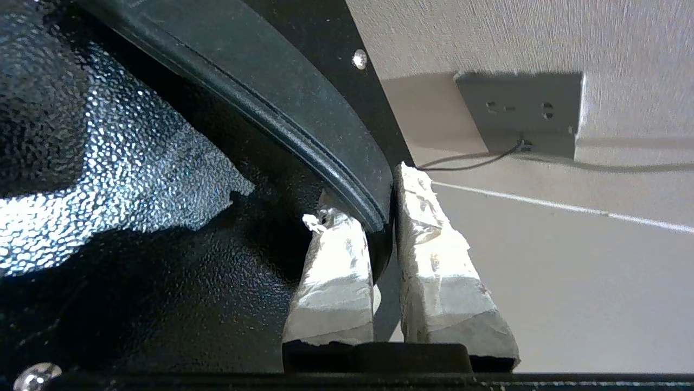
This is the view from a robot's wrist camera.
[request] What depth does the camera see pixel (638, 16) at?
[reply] 7.4 inches
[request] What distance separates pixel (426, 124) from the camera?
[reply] 15.8 inches
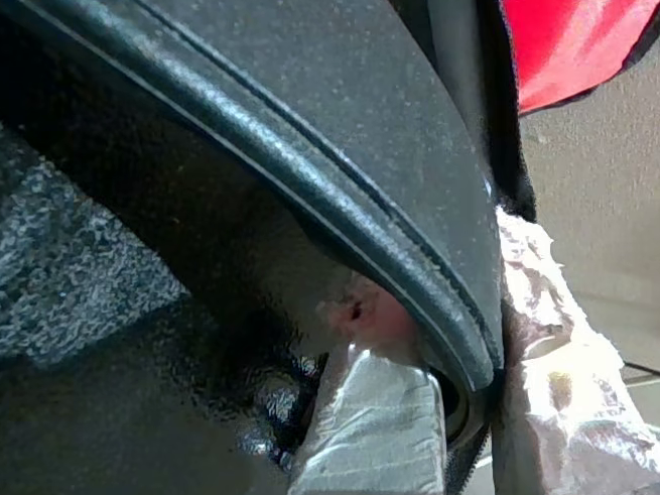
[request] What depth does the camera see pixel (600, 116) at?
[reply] 13.9 inches
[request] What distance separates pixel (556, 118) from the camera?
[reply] 14.6 inches
